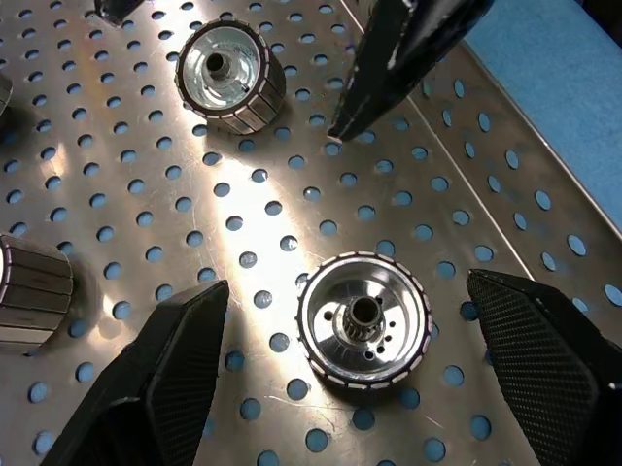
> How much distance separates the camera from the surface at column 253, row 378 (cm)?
about 11.1 centimeters
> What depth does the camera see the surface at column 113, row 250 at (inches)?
about 5.1 inches
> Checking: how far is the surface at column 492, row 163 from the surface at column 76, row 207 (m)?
about 0.149 meters
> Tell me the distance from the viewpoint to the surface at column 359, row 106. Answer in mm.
about 91 millimeters
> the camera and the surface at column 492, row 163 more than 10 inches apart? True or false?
false
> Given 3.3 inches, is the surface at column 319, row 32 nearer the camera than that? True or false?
false
